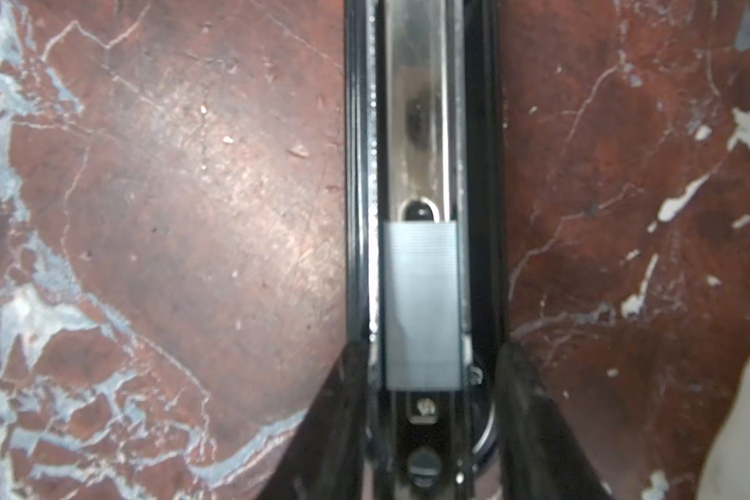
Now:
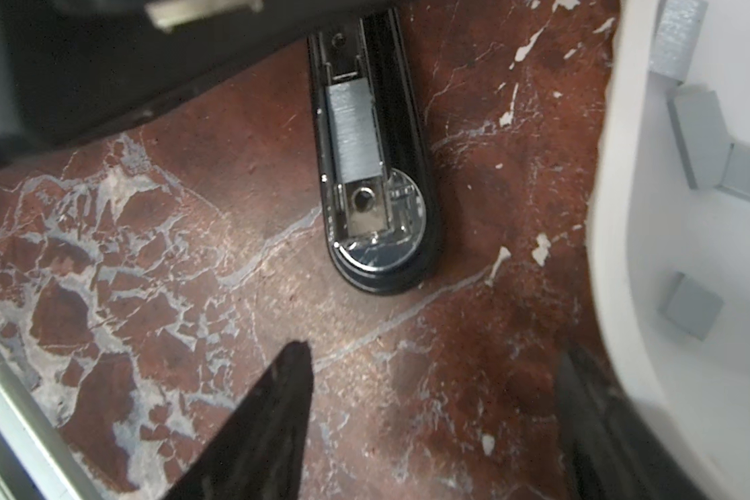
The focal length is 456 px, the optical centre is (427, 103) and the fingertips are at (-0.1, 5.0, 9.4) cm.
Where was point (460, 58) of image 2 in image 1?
[575, 202]
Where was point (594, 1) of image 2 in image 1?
out of view
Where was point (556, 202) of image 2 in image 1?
[685, 433]
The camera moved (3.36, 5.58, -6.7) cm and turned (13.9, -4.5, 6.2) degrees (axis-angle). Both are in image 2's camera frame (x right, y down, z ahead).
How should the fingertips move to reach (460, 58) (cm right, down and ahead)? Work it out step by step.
In image 1: (575, 202)
Lens distortion: small
With the camera's turn undone = (575, 202) rotated by (-13.9, 4.5, -6.2) degrees = (648, 311)
Shift in y = 311 - 58 = 253 px
Pixels from centre = 311 - 103 = 208 px
Depth = (focal length * move down - pixels from centre * move ahead) / shift = (456 * 5.58 - 208 * (-6.7)) / 253 = (2544.48 - (-1393.6)) / 253 = 3938.08 / 253 = 15.6 cm
Right of the camera = (x - centre x) * depth / focal length = (460 - 427) * 15.6 / 456 = 1.1 cm
Down from the camera = (y - centre y) * depth / focal length = (58 - 103) * 15.6 / 456 = -1.5 cm
Offset = (right, down, depth) - fingertips = (1.1, -1.5, 15.6) - (-0.1, 5.0, 9.4) = (1.2, -6.5, 6.2) cm
Is that point where the fingertips would close? no
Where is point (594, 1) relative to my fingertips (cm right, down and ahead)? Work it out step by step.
In image 1: out of view, so can't triangulate
Depth ≈ 15.8 cm
Right of the camera ≈ 5.8 cm
Down from the camera ≈ -3.3 cm
Offset = (right, down, depth) - fingertips = (5.8, -3.3, 15.8) - (-0.1, 5.0, 9.4) = (5.9, -8.3, 6.4) cm
Is that point where the fingertips would close? no
